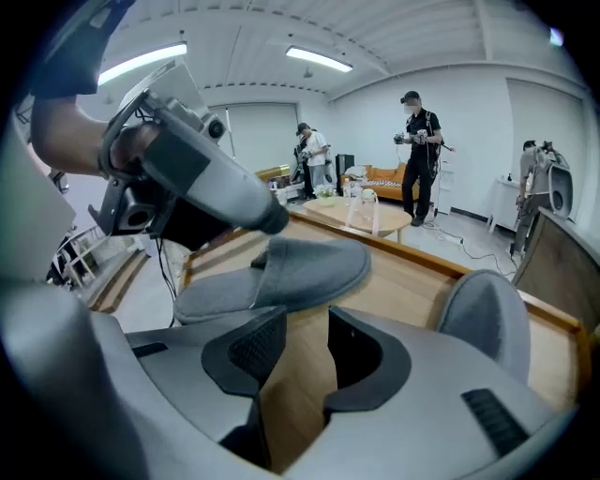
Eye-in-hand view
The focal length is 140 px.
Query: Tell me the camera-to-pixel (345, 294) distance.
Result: It's roughly 16 centimeters from the lens.
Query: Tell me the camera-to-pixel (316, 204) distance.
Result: That's 129 centimeters.
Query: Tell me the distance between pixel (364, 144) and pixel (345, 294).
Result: It comes to 388 centimeters.
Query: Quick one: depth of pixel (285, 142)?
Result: It's about 312 centimeters away.
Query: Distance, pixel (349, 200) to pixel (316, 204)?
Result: I get 30 centimeters.
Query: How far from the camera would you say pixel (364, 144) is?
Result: It's about 293 centimeters away.
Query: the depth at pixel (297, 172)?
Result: 341 centimeters, roughly.
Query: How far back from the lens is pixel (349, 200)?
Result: Approximately 116 centimeters.
